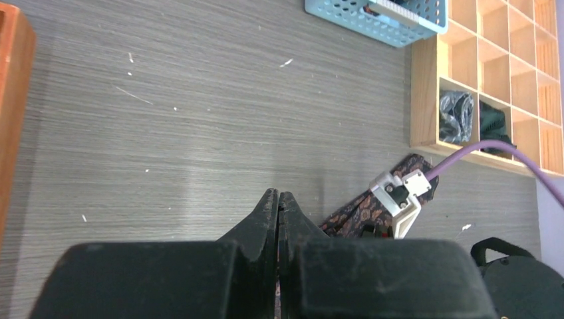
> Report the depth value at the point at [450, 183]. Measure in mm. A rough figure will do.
519 mm
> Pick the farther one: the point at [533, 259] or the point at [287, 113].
the point at [287, 113]
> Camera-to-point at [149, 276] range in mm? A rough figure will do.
32 mm
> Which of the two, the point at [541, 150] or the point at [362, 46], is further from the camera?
the point at [541, 150]
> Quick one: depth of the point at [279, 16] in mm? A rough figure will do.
384 mm
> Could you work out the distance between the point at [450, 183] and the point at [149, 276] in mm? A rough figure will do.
585 mm
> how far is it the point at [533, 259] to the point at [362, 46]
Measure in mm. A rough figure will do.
356 mm
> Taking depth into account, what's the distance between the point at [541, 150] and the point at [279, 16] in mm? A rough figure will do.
662 mm
